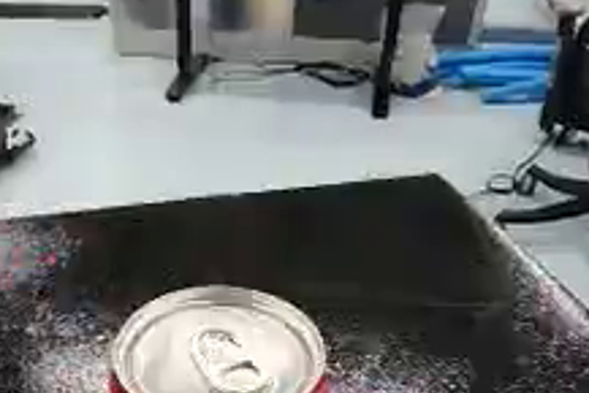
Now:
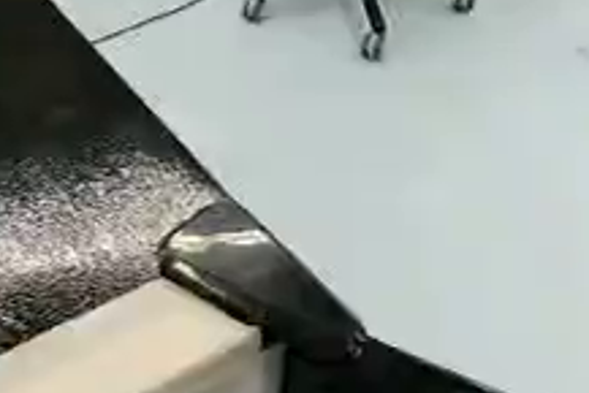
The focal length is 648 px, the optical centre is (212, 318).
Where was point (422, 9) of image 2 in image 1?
out of view
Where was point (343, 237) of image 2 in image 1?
out of view
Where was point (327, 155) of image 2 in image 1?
hidden
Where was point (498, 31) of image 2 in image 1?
out of view
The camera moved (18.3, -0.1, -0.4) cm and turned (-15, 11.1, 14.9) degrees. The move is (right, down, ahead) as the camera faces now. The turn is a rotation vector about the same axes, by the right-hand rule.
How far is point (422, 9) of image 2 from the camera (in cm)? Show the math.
Match in image 1: out of view, so can't triangulate
Estimated depth ≈ 190.2 cm
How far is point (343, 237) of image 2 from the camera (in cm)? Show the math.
Match in image 1: out of view, so can't triangulate
Estimated depth ≈ 139.2 cm
